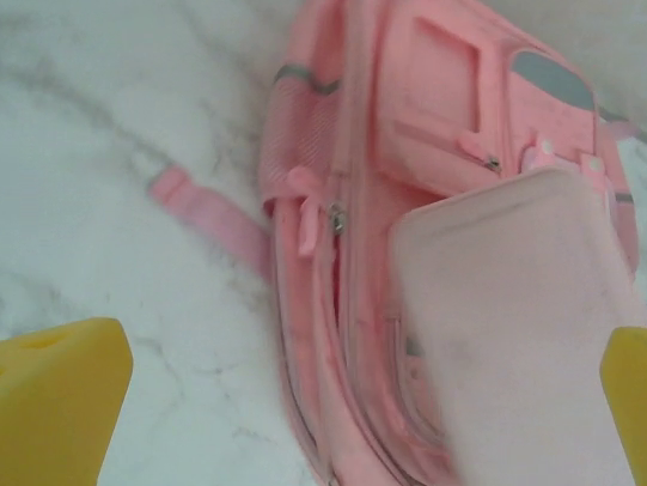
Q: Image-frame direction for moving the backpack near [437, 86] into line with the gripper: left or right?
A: left
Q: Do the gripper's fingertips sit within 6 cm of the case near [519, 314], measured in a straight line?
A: no
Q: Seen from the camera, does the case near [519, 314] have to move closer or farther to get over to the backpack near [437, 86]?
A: farther
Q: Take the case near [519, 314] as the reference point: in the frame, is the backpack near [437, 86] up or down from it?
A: up
